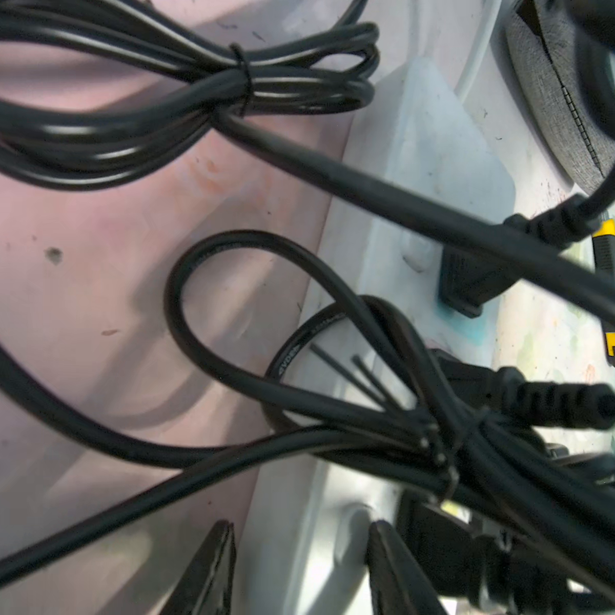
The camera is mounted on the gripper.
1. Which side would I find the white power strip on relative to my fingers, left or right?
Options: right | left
right
